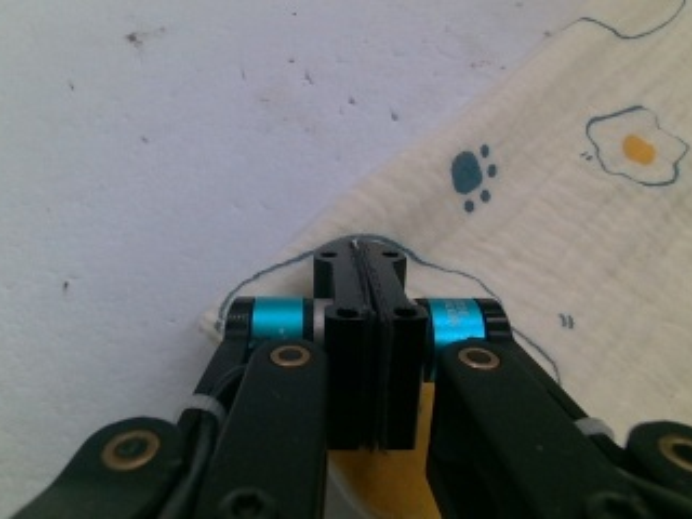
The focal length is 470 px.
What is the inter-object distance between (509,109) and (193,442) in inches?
5.55

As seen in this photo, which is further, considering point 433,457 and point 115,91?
point 115,91

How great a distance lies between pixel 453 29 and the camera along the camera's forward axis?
6.75 inches

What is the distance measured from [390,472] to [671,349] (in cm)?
8.5

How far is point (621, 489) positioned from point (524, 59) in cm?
15.5

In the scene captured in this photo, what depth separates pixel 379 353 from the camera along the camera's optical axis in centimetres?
7.8

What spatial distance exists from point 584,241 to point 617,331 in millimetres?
26

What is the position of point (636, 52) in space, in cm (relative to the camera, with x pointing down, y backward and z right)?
(-7.5, -17.8, 10.5)

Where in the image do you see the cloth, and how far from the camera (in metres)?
(610,206), 0.143 metres

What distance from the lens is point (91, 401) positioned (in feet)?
0.319

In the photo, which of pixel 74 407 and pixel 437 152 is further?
pixel 437 152

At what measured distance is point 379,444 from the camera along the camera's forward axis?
81mm

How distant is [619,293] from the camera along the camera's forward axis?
12.9 centimetres

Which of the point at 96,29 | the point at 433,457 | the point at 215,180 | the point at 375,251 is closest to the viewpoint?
the point at 433,457

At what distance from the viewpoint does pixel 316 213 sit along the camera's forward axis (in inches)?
5.02

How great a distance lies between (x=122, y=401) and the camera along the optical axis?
0.098m

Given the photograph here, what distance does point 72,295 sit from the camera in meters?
0.107

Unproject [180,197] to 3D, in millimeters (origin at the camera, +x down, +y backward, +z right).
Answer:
(-17, -124, -45)
